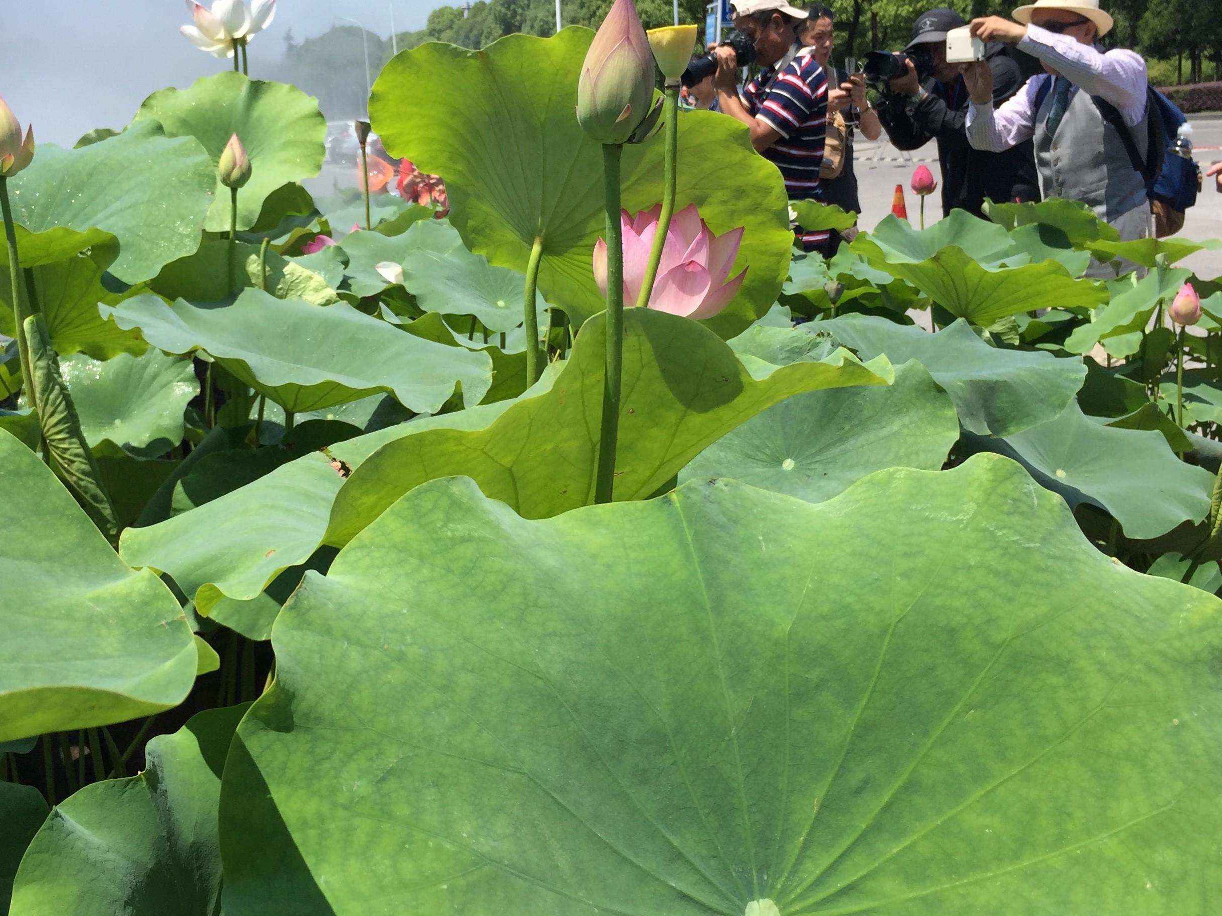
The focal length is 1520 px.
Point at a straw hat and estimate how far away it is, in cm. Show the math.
Position in the image: (1069, 3)
Endpoints: (1016, 7), (1113, 17)
Apparent span = √((1113 − 1016)² + (17 − 7)²) = 98 px
True span ≈ 29.5 cm
Depth = focal length × true span ÷ apparent span = 1520 × 29.5 ÷ 98 = 457.6 cm
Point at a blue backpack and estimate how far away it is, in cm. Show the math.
Position in the image: (1162, 155)
Endpoints: (1051, 76), (1195, 202)
Apparent span = √((1195 − 1051)² + (202 − 76)²) = 191 px
True span ≈ 57.7 cm
Depth = focal length × true span ÷ apparent span = 1520 × 57.7 ÷ 191 = 459.2 cm
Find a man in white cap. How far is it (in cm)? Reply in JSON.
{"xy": [779, 94], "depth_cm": 442.4}
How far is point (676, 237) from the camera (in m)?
1.900
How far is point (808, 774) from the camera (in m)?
1.657
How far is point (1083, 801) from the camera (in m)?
1.628
